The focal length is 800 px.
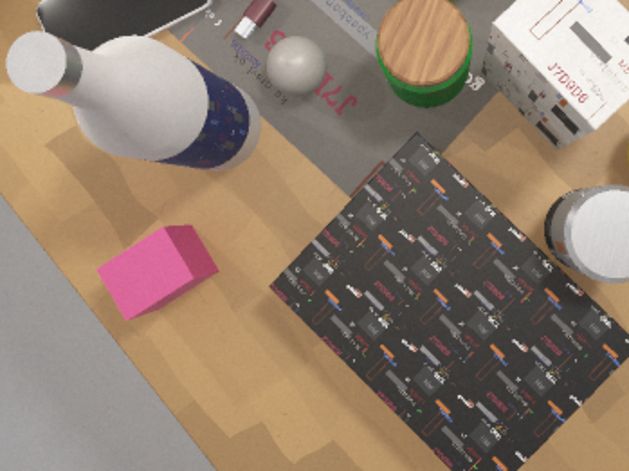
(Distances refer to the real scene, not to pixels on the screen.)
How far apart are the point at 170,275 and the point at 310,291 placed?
0.109m

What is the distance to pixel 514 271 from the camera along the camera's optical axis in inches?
22.90

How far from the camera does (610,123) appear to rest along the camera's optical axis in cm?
62.9

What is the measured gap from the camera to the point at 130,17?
26.93 inches

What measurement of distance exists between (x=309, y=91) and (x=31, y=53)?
0.937 feet

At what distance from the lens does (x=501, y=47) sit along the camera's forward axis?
1.657 feet

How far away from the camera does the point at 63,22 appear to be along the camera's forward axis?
0.694 metres

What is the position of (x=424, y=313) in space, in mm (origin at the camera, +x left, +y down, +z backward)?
(-82, 57, -594)

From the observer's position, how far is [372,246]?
599mm

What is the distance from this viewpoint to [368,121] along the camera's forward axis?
66.1cm

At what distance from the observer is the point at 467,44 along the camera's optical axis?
538mm

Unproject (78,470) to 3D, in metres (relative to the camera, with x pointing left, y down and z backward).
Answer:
(0.406, 0.403, -1.454)

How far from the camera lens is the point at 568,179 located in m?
0.636

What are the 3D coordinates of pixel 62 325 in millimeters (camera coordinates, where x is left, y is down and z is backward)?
(440, 156, -1451)
